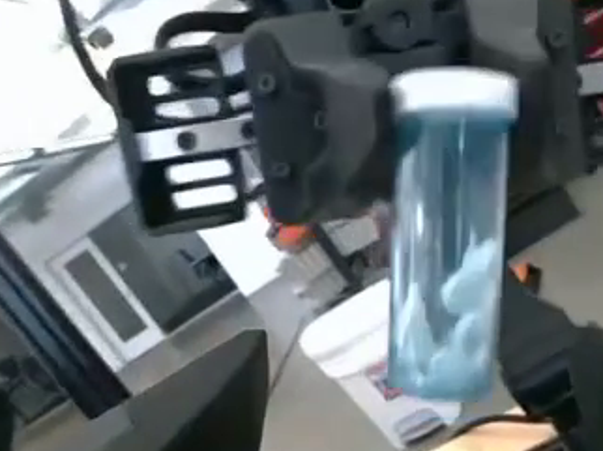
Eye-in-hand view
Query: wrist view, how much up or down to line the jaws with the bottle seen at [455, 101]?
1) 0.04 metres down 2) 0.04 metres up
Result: 2
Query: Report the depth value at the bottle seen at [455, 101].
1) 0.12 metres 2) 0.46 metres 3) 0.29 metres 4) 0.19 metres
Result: 1
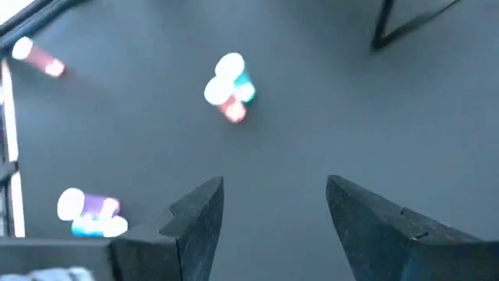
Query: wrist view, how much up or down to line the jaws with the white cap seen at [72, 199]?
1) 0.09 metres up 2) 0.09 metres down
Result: 2
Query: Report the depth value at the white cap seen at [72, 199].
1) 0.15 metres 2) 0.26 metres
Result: 2
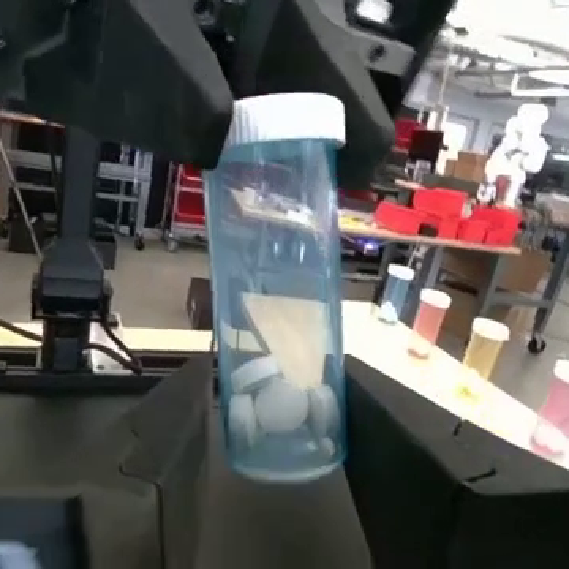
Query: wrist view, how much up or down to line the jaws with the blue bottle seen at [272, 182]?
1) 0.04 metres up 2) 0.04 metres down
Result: 1
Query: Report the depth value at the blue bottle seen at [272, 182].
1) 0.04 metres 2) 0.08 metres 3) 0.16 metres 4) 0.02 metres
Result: 2
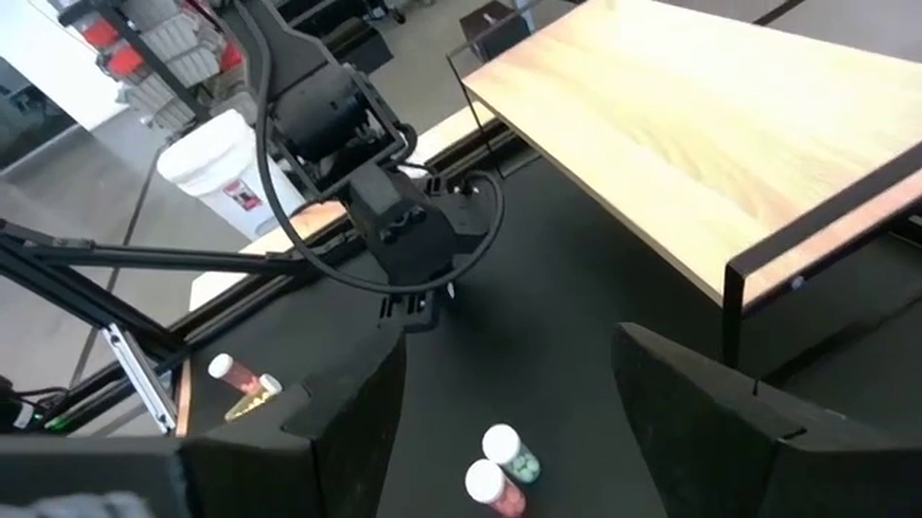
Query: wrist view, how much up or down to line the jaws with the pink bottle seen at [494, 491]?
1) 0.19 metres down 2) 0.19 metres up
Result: 1
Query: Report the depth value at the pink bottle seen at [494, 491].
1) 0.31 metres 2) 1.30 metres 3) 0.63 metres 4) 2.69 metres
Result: 1
